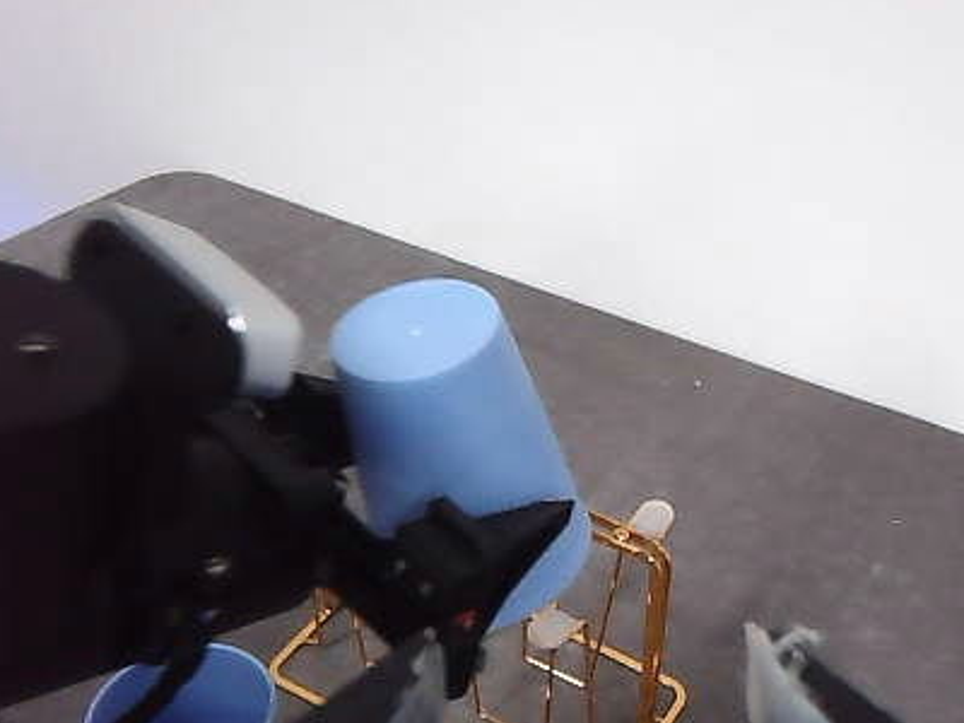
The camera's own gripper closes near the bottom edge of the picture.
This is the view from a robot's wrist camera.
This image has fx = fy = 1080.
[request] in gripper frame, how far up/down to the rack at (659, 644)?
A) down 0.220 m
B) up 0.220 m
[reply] A
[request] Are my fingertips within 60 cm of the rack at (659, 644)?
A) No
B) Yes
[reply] B
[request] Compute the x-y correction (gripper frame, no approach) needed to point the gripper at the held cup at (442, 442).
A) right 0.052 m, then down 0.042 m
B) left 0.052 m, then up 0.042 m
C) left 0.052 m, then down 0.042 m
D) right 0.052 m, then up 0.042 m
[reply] C
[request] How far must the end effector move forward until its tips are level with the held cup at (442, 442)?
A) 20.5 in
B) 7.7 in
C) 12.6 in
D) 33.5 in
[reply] B
